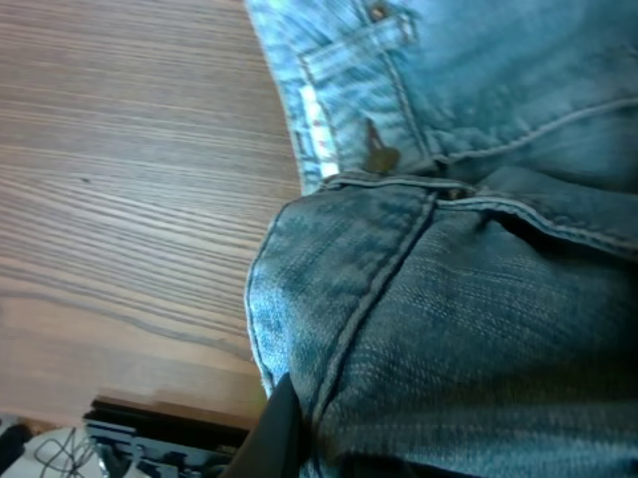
Depth ordering question: pixel (83,121) in front of pixel (168,446) relative to the camera?
Yes
How far away from the viewer does pixel (354,158) sit? Give it in millimetres. Reply in plain English.
The depth of pixel (354,158) is 220 mm.
In this picture, how far from the camera is pixel (540,106)? Give it in millimetres. Reply in plain English.
The z-distance from the camera to pixel (540,106) is 198 mm.
How far into the scene is pixel (581,126), counting from the camera? Give it in millimetres. Reply in plain English.
The estimated depth of pixel (581,126) from the camera is 194 mm.
Please report the distance between the lens and pixel (105,81). Give it in millimetres. Reply in plain English.
From the lens, pixel (105,81) is about 229 mm away.
what is distance of pixel (160,53) to the camera
Give it in millimetres. Reply in plain English.
Pixel (160,53) appears at a camera distance of 217 mm.
